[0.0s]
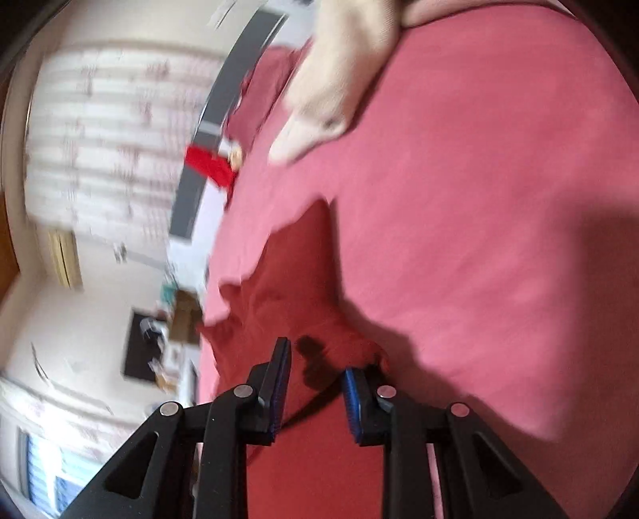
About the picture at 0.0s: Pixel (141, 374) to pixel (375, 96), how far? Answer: ~2.51 meters
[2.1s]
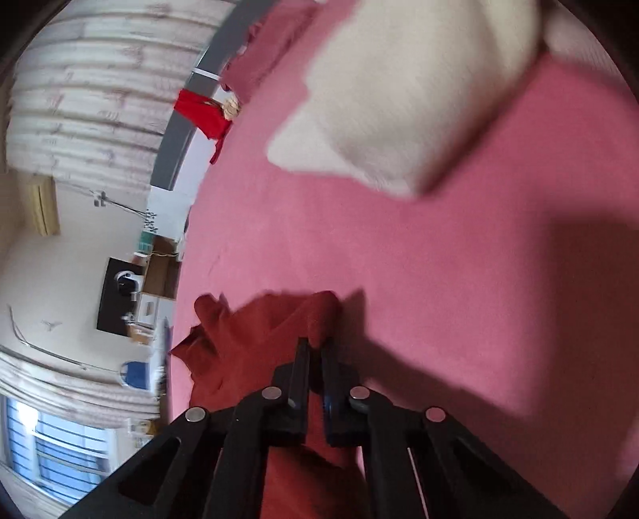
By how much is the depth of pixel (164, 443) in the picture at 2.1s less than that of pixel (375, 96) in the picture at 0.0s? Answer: 0.09 meters
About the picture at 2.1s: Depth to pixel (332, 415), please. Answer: ~0.07 meters
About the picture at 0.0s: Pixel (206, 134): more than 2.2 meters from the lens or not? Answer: no
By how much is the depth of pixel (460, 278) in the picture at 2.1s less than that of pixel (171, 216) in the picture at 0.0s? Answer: 1.58 meters
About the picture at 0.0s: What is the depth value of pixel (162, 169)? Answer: ~1.40 meters
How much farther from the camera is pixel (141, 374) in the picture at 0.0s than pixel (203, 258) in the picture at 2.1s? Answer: 1.16 meters
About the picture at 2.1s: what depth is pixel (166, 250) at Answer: ~2.02 meters
